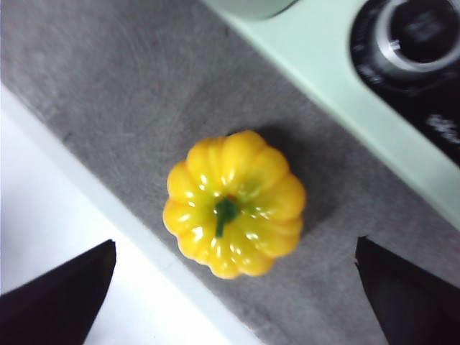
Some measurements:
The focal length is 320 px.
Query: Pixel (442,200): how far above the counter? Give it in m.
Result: Pixel (442,200) is 0.053 m above the counter.
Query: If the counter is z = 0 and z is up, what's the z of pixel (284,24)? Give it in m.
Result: Pixel (284,24) is 0.055 m above the counter.
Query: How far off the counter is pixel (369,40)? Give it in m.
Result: Measured up from the counter, pixel (369,40) is at 0.064 m.
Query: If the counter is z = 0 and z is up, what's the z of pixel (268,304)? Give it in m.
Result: Measured up from the counter, pixel (268,304) is at 0.000 m.
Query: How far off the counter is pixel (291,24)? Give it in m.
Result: Pixel (291,24) is 0.055 m above the counter.
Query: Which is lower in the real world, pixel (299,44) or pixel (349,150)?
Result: Of pixel (299,44) and pixel (349,150), pixel (349,150) is lower.
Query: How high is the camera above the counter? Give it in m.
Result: The lens's height over the counter is 0.214 m.
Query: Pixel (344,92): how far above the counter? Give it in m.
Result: Relative to the counter, the height of pixel (344,92) is 0.055 m.
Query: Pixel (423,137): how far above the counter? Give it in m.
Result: Pixel (423,137) is 0.056 m above the counter.
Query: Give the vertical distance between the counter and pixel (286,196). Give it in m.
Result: Relative to the counter, the height of pixel (286,196) is 0.046 m.
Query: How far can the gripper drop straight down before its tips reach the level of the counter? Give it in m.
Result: The fingertips are 0.097 m off the counter.
